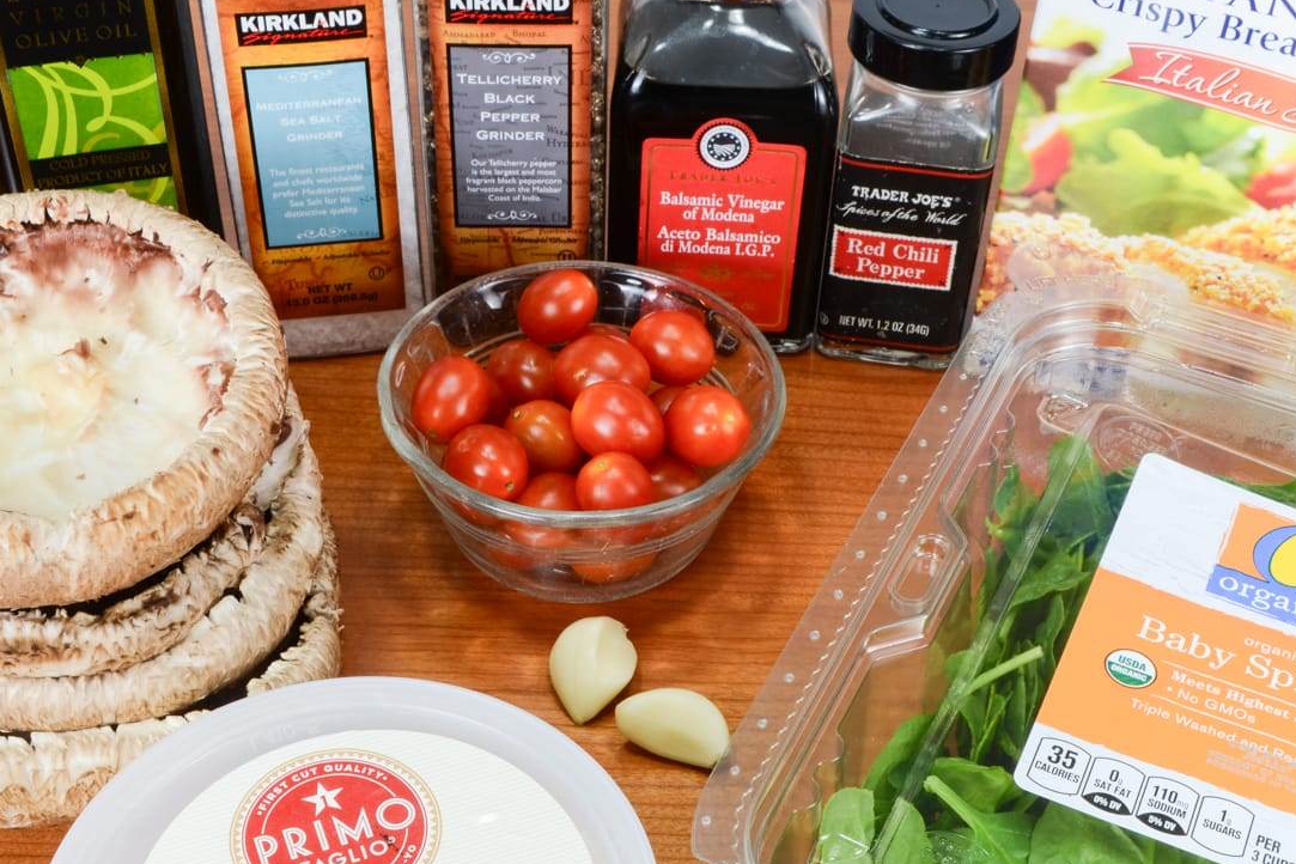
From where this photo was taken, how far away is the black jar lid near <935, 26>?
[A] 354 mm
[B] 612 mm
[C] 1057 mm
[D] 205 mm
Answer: [B]
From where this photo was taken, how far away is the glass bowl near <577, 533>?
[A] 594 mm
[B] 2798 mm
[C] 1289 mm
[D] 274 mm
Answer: [A]
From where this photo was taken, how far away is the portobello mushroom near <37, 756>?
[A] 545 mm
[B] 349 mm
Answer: [A]
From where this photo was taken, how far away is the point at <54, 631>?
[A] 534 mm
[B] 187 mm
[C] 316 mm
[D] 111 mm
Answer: [A]
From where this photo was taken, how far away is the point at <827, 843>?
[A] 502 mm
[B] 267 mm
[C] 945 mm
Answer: [A]
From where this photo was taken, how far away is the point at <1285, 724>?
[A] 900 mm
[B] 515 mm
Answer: [B]
